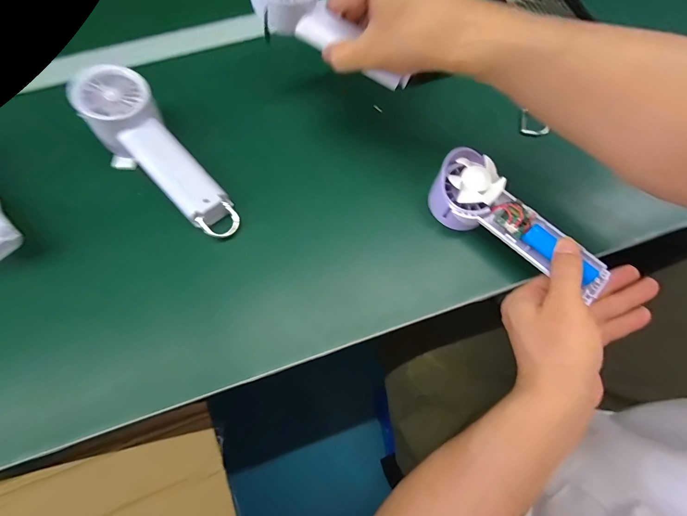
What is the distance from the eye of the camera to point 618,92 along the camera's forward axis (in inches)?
9.06

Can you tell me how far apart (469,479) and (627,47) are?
336 millimetres

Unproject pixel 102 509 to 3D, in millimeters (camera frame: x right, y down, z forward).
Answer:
(-216, 225, 297)

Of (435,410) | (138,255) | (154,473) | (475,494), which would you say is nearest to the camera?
(475,494)

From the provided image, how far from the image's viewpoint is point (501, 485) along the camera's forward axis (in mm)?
260

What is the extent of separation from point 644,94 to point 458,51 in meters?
0.127

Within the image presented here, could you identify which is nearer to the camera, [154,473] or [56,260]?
[154,473]

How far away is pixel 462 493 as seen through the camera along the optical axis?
0.270 m

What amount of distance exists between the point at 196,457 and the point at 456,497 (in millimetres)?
267

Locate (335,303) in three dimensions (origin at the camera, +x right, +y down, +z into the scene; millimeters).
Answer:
(-15, 82, 597)

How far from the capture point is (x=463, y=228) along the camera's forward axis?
0.324 meters

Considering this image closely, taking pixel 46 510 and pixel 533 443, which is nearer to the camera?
pixel 533 443

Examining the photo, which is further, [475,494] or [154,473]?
[154,473]

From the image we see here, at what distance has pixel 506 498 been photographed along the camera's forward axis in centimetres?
25.7

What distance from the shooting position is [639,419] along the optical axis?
319mm

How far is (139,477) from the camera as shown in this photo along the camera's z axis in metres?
0.321

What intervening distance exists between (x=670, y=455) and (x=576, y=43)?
0.304 meters

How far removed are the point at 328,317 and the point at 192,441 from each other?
11.09 inches

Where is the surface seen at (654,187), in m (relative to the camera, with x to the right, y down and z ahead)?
(0.246, -0.056, 0.263)

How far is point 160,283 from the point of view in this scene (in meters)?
0.478

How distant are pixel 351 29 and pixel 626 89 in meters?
0.233

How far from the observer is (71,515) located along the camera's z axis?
28.4 centimetres

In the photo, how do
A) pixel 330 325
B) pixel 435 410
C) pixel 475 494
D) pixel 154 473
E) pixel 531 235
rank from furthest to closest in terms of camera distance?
pixel 330 325 > pixel 435 410 > pixel 154 473 > pixel 531 235 > pixel 475 494
